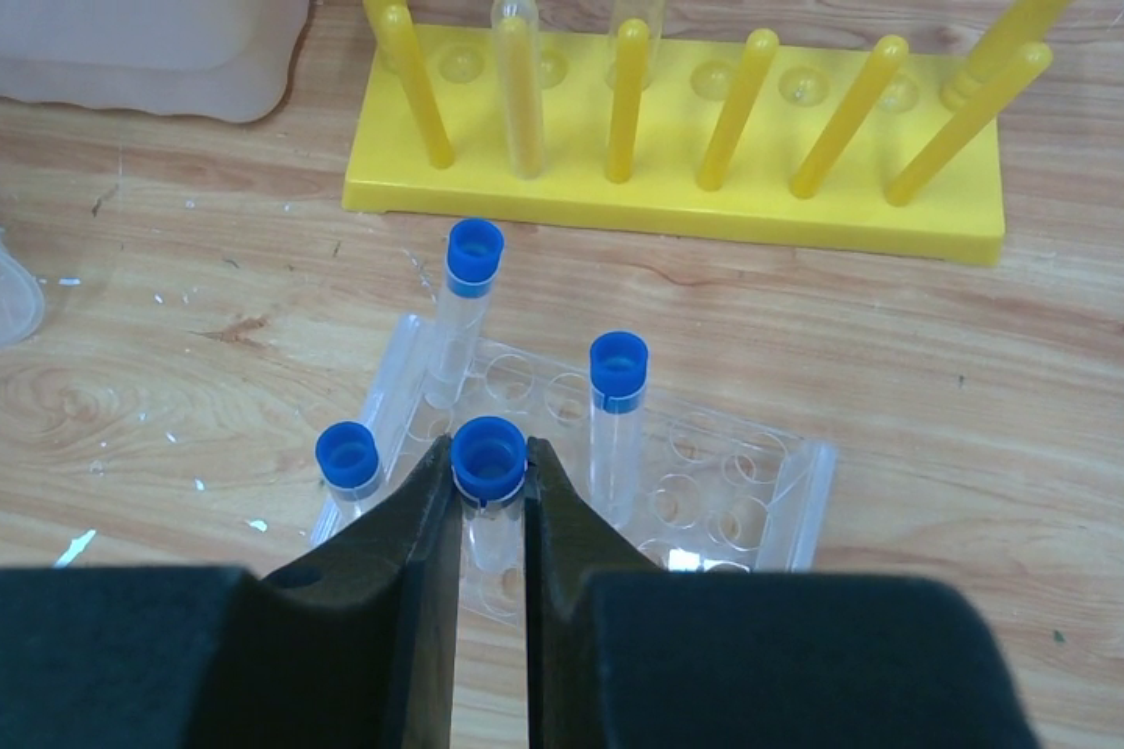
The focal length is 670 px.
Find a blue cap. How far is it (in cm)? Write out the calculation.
Pixel: (489, 440)
Edge pixels: (488, 417), (488, 501)
Span in the image = 501 - 417 = 84 px
Actual span ≈ 1.4 cm
Distance from the camera = focal length * actual span / span in the image = 670 * 1.4 / 84 = 11.2 cm
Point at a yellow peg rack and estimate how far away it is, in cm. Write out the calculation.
Pixel: (940, 217)
Edge pixels: (363, 101), (998, 156)
Span in the image = sqrt((998 - 363)^2 + (156 - 101)^2) = 637 px
Actual span ≈ 22.7 cm
Distance from the camera = focal length * actual span / span in the image = 670 * 22.7 / 637 = 23.9 cm
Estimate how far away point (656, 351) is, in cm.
23.3
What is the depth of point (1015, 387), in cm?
22.2
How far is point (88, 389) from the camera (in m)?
0.244
